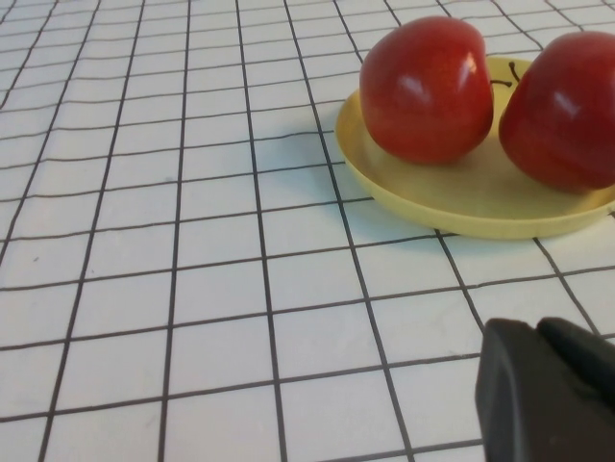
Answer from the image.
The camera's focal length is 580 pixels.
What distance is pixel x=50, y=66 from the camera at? about 19.9 inches
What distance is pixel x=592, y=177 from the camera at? about 11.9 inches
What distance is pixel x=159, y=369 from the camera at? about 10.3 inches
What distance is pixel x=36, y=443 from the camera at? about 9.4 inches
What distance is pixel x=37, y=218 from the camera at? about 13.7 inches
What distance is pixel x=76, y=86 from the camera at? about 18.7 inches
